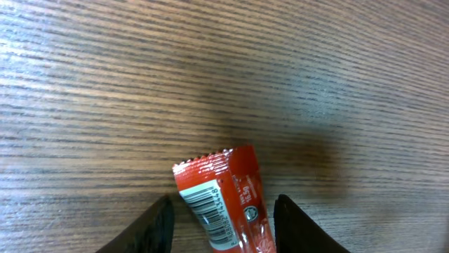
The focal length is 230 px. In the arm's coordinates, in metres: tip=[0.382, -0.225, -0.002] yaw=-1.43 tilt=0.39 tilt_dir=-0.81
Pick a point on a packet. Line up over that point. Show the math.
Packet: at (217, 178)
Where the gripper would land: (222, 207)
Error right in the picture: about -0.003 m
Error up in the picture: about 0.016 m
Picture right, in the arm's axes = (cos(yaw), sin(yaw)) = (cos(-1.43), sin(-1.43)) = (0.140, -0.990)
Picture up, in the arm's axes = (-sin(yaw), cos(yaw)) = (0.990, 0.140)
Move = error right * picture right + error up * picture up = -0.003 * (0.140, -0.990) + 0.016 * (0.990, 0.140) = (0.015, 0.005) m
New position = tip + move = (0.382, -0.225) + (0.015, 0.005) = (0.397, -0.220) m
Length of the move = sqrt(0.015^2 + 0.005^2) = 0.016 m
Already lined up (within 0.02 m)? 0.016 < 0.02, so yes
